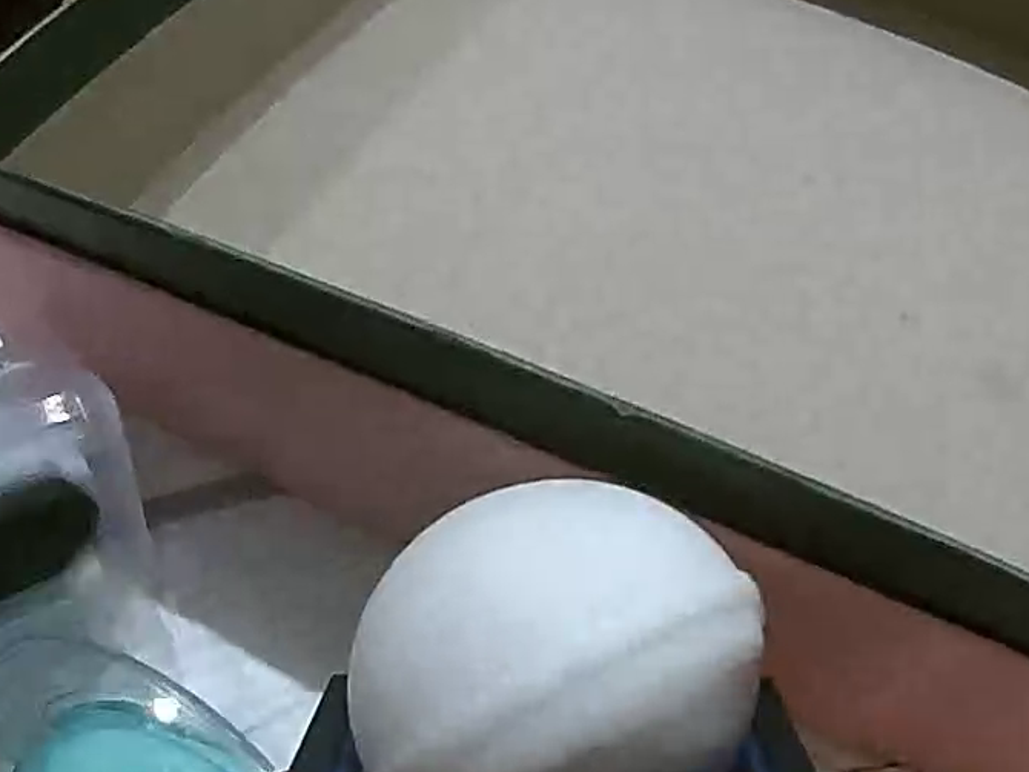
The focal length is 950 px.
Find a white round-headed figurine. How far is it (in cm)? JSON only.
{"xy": [559, 651], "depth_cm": 8.3}
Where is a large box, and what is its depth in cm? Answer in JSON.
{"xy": [764, 166], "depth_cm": 20.7}
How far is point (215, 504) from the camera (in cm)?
15.9
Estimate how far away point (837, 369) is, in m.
0.177
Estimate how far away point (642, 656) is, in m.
0.084
